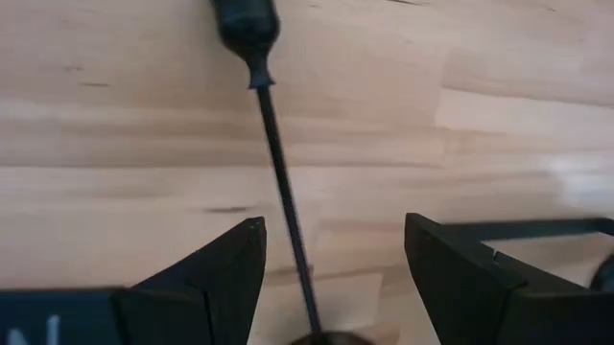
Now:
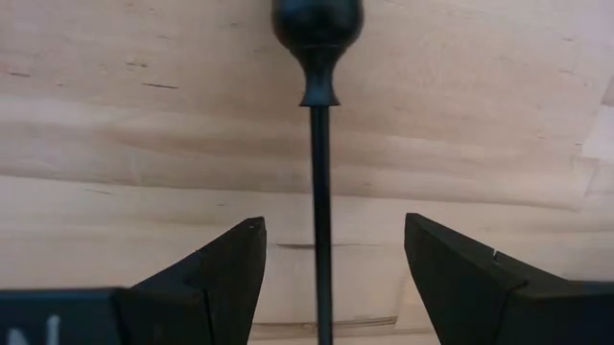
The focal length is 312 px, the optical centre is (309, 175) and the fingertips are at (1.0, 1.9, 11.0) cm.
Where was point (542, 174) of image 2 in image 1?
[408, 141]
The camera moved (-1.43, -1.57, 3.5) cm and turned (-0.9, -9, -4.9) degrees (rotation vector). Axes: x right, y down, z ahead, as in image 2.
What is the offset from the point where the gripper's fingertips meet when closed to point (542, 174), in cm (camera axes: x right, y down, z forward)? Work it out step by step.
In image 1: (408, 141)
Lens distortion: small
Corrected for the turn = (408, 141) rotated by (0.9, 9, 4.9) degrees = (468, 145)
Parallax in x = 468 − 542 = -74 px
Pixels from centre = 468 − 309 = 159 px
Depth = (focal length × move right − pixels from centre × move ahead) / parallax = (312 × (-1.43) − 159 × 3.5) / (-74) = (-446.16 − 556.5) / (-74) = -1002.66 / (-74) = 13.5 cm
Right of the camera = (x − centre x) × depth / focal length = (542 − 309) × 13.5 / 312 = 10.1 cm
Down from the camera = (y − centre y) × depth / focal length = (174 − 175) × 13.5 / 312 = 0.0 cm
From the fingertips = (right, down, depth) − fingertips = (10.1, 0.0, 13.5) − (1.0, 1.9, 11.0) = (9.1, -1.9, 2.5) cm
If I closed now, would that point be between the fingertips? no
